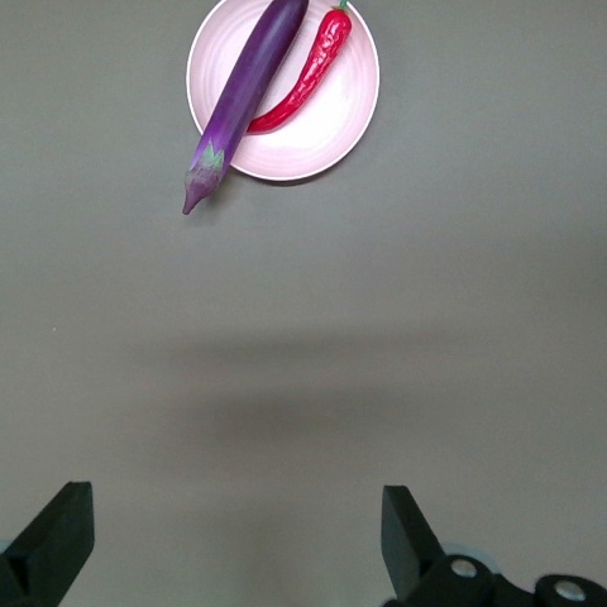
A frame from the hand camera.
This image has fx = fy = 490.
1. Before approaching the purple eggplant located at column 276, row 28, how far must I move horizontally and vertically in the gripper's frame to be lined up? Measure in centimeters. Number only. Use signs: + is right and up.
[1.5, 30.4]
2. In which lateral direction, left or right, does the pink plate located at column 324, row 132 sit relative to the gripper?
right
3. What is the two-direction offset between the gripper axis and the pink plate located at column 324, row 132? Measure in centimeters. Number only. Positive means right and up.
[6.6, 21.8]
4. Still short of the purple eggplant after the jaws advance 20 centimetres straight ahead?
yep
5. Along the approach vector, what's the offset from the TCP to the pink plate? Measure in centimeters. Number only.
37.5
